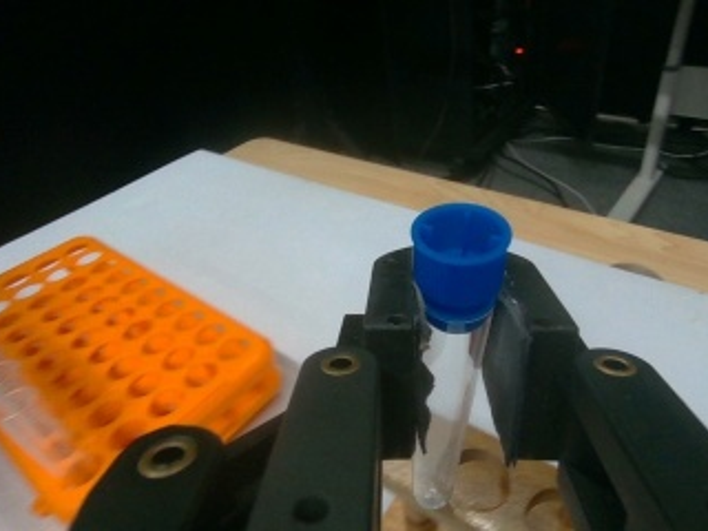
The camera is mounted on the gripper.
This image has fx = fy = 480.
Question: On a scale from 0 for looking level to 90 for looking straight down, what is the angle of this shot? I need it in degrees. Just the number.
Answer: 37

